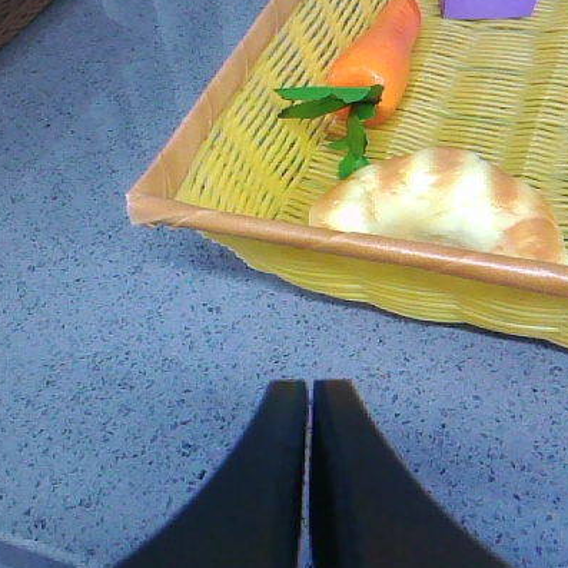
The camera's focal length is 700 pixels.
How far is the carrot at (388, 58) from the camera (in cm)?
38.9
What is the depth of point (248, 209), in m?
0.321
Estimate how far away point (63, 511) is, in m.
0.266
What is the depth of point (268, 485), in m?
0.080
